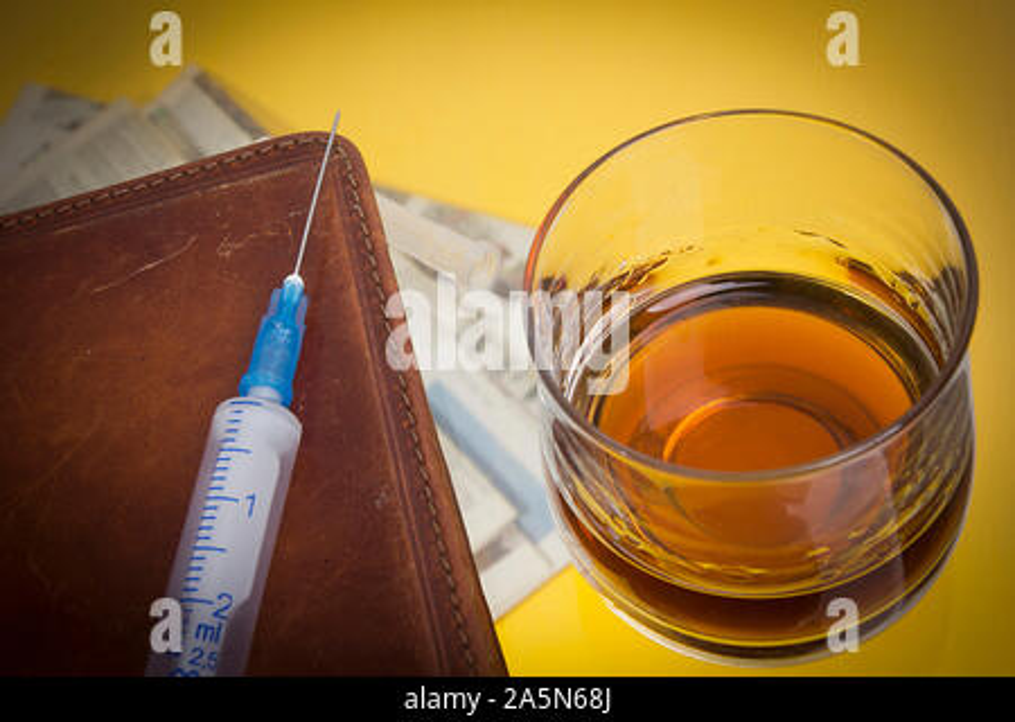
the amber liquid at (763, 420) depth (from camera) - 0.24 m.
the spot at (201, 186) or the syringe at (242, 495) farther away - The spot at (201, 186).
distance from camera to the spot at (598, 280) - 0.25 m.
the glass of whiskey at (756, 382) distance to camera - 0.24 m.
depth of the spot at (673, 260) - 0.26 m.
